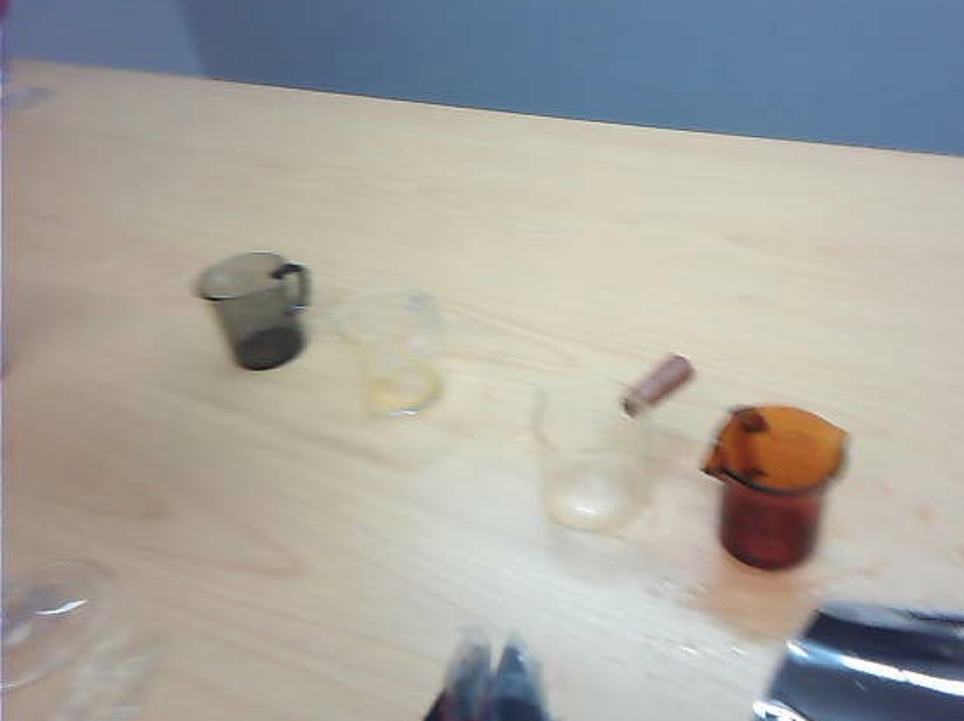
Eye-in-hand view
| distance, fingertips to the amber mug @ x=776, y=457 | 305 millimetres |
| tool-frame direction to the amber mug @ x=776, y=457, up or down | down |
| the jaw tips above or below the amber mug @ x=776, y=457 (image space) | below |
